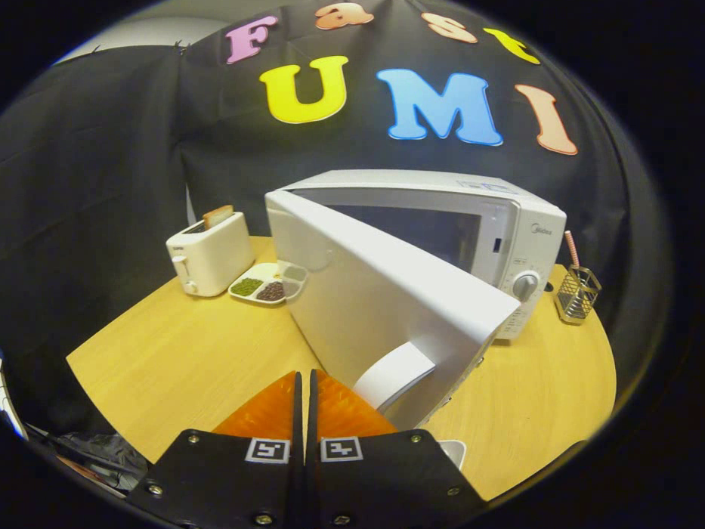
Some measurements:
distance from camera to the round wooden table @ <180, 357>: 321 millimeters
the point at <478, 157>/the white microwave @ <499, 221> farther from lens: the point at <478, 157>
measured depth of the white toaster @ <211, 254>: 460 millimeters
